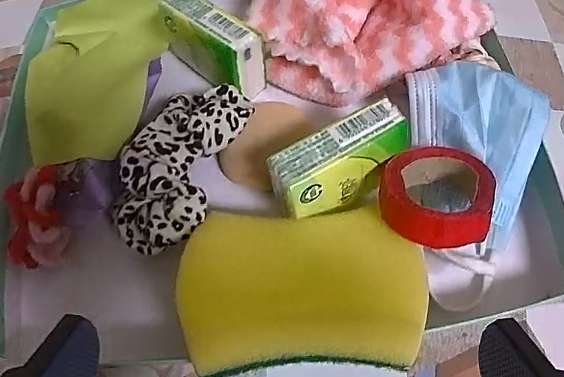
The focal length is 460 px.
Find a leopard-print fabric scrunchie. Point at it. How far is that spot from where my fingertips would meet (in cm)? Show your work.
Where the fingertips would meet: at (288, 310), depth ≈ 12.9 cm
Leopard-print fabric scrunchie: at (158, 212), depth ≈ 20.1 cm
Forward = object depth - fingertip depth = 20.1 - 12.9 = 7.2 cm
Right of the fingertips ≈ -5.8 cm
Down from the fingertips ≈ -2.4 cm
Total distance = sqrt(forward^2 + right^2 + down^2) = sqrt(7.2^2 + (-5.8)^2 + (-2.4)^2) = 9.6 cm
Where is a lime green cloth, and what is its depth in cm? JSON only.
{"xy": [83, 91], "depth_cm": 22.2}
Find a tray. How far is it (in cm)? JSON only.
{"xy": [121, 290], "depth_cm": 21.7}
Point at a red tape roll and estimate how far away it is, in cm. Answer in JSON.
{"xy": [423, 165], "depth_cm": 20.8}
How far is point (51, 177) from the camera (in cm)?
20.8
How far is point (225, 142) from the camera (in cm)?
21.1
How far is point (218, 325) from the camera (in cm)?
16.0
